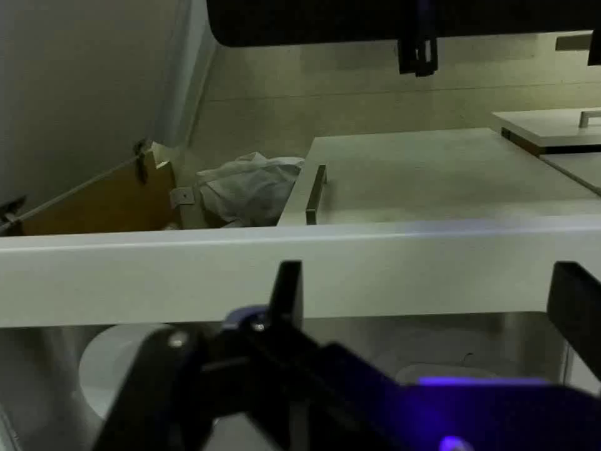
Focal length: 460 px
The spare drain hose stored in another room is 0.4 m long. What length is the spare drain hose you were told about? 0.4 m
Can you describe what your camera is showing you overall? I'm looking down over a pale counter edge, with a metal sink on the near side and white cabinet fronts with metal handles beyond it. A crumpled whitish bag or cloth sits in a gap by the cabinets, above a light tiled floor. Dark parts of a gripper fill much of the foreground, with a purple-blue glow on them.
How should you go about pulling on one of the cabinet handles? Grip the metal bar firmly and pull smoothly, keeping the arm clear of the counter edge.
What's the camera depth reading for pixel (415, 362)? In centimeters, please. 73.0cm
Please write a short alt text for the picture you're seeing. A black gripper hovers over a kitchen sink, with white cabinetry and a tiled floor beyond.
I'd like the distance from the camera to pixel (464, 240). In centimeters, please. 49.2cm
